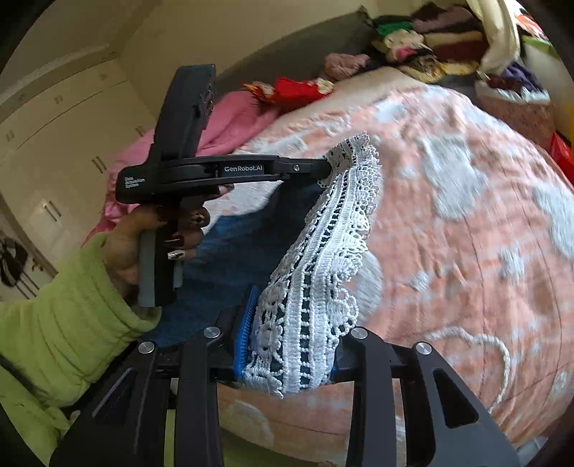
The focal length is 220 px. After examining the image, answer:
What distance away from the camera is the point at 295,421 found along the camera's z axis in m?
0.133

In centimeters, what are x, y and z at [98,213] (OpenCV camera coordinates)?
(-205.1, -24.8, 175.8)

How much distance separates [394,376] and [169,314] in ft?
1.000

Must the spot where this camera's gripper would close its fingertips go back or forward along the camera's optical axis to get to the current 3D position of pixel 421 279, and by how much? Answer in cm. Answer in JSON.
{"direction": "forward", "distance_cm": 2.2}

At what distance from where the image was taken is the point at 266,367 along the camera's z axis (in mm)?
69

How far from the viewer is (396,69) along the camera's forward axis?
0.997 meters

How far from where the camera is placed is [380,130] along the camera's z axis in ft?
1.209

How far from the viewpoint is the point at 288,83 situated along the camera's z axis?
3.398ft

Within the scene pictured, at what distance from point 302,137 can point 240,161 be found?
48.1 centimetres

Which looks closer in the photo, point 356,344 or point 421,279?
point 356,344

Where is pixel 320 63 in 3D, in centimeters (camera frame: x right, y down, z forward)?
(30.5, -150.2, 146.7)

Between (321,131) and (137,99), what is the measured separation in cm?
307.4

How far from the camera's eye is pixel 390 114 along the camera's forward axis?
415 mm

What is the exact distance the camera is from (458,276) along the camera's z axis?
0.132m

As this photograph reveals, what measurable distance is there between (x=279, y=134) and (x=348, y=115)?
234mm

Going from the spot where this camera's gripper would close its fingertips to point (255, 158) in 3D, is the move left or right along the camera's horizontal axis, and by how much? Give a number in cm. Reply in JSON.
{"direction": "left", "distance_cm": 2.1}

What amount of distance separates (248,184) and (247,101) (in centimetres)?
89.2

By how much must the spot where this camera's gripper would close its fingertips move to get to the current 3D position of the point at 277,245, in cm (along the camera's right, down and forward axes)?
(-1.0, -2.5, 12.3)

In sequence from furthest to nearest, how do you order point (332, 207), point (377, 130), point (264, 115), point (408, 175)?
point (264, 115), point (377, 130), point (408, 175), point (332, 207)

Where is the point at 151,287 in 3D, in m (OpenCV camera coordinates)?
(-0.116, 0.045, 0.163)

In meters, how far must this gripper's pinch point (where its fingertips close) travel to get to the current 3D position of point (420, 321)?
0.101

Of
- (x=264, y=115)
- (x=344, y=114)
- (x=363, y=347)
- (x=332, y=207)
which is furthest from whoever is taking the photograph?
(x=264, y=115)

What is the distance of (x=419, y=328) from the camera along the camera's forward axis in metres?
0.128

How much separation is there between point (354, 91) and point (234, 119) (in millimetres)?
602

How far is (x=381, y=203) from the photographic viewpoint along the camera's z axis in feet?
0.748

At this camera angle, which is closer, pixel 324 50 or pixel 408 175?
pixel 408 175
